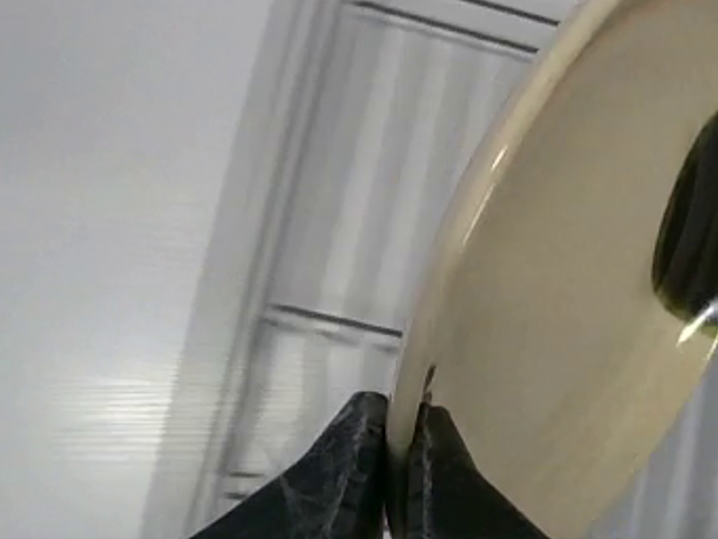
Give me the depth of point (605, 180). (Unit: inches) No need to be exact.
Depth: 7 in.
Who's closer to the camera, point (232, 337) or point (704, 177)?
Point (704, 177).
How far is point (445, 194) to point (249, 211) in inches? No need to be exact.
Straight line: 5 in.
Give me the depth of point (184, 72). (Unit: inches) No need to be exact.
I'd say 20 in.
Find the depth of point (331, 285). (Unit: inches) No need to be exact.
The camera is 20 in from point (331, 285).
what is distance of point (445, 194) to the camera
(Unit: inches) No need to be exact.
I'd say 20 in.
